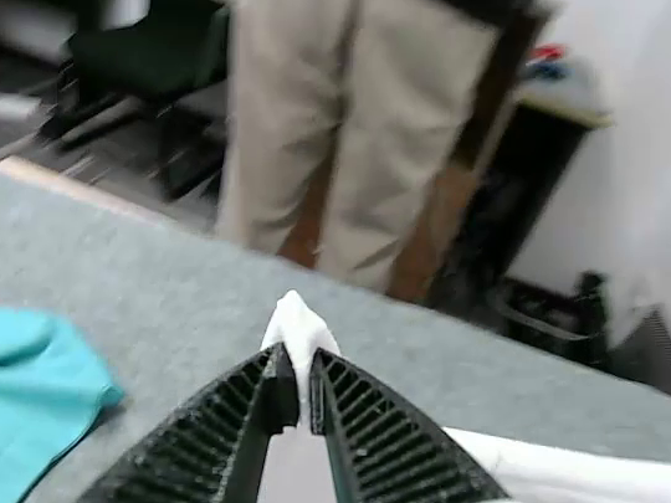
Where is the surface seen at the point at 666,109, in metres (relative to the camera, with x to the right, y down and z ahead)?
(0.692, -0.296, 1.207)

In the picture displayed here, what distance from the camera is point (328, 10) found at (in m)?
0.714

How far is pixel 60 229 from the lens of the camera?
606 millimetres

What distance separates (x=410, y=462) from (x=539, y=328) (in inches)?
56.66

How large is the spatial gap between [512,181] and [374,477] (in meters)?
1.336

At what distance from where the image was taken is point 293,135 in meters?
0.822

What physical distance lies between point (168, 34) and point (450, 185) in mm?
1198

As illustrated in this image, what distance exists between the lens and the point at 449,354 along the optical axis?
56.7cm

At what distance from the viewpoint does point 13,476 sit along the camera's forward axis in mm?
378

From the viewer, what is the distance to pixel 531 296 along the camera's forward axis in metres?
1.500

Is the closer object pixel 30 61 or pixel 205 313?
pixel 205 313

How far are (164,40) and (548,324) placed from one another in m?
1.384

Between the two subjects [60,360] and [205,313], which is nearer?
[60,360]

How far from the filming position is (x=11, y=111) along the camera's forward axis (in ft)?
6.665

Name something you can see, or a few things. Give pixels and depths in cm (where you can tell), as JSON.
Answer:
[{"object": "teal shirt", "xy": [1, 404], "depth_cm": 41.4}, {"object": "white shirt", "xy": [585, 492]}]

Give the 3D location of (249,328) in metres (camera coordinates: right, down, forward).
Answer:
(-0.083, 0.074, 0.541)

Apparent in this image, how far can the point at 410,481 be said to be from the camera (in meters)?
0.087

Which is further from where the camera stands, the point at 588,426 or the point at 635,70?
the point at 635,70
